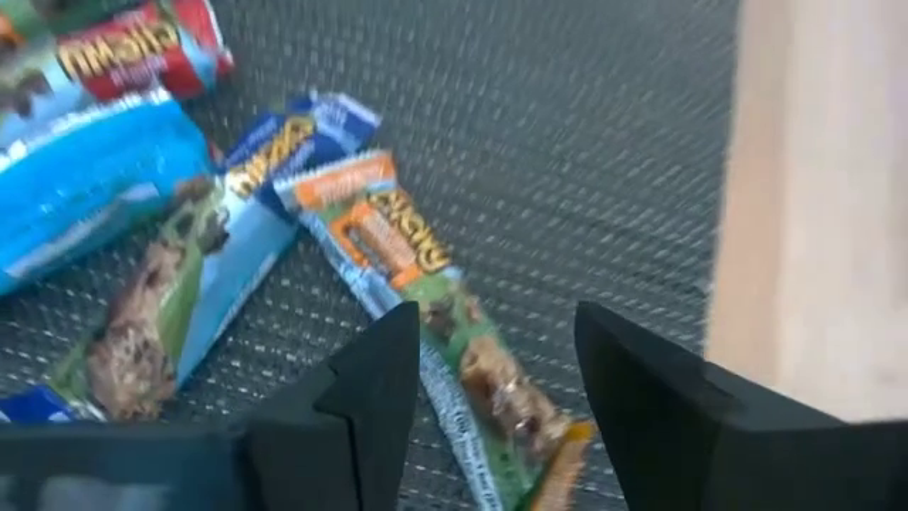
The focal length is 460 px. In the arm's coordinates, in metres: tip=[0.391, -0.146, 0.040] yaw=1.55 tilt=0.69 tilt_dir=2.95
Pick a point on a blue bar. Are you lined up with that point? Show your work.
Blue bar: pixel (229, 242)
Spot straight below the gripper: (474, 348)
Gap right in the image ≈ -0.074 m
Gap up in the image ≈ 0.028 m
Image right, in the arm's axes = (cos(yaw), sin(yaw)) = (cos(1.55), sin(1.55)) = (0.021, 1.000)
Image up, in the arm's axes = (-sin(yaw), cos(yaw)) = (-1.000, 0.021)
Move = gap right × image right + gap up × image up = -0.074 × (0.021, 1.000) + 0.028 × (-1.000, 0.021) = (-0.030, -0.073) m
New position = tip + move = (0.391, -0.146) + (-0.030, -0.073) = (0.361, -0.219) m
Distance to move = √((-0.030)² + (-0.073)²) = 0.079 m
Lined up (within 0.02 m)? 0.079 ≥ 0.02, so no
